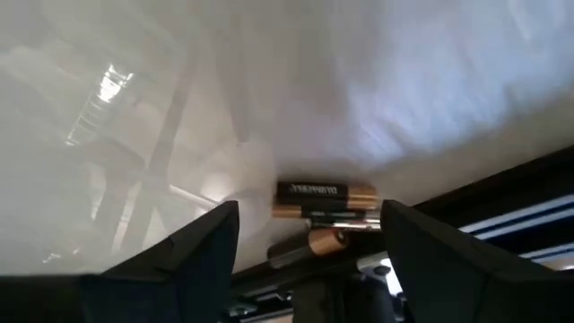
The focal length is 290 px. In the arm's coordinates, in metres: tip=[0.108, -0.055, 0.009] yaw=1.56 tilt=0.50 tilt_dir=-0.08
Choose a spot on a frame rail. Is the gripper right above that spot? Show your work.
Frame rail: at (502, 194)
Going straight down, the gripper lands at: (311, 160)
Offset right in the image ≈ 0.083 m
Offset up in the image ≈ -0.009 m
Image right, in the arm's axes = (cos(yaw), sin(yaw)) = (cos(1.56), sin(1.56)) = (0.011, 1.000)
Image up, in the arm's axes = (-sin(yaw), cos(yaw)) = (-1.000, 0.011)
Move = offset right · image right + offset up · image up = 0.083 · (0.011, 1.000) + (-0.009) · (-1.000, 0.011) = (0.010, 0.083) m
New position = tip + move = (0.108, -0.055) + (0.010, 0.083) = (0.118, 0.028) m
Length of the move = √(0.010² + 0.083²) = 0.084 m
Lined up (within 0.02 m)? 0.084 ≥ 0.02, so no
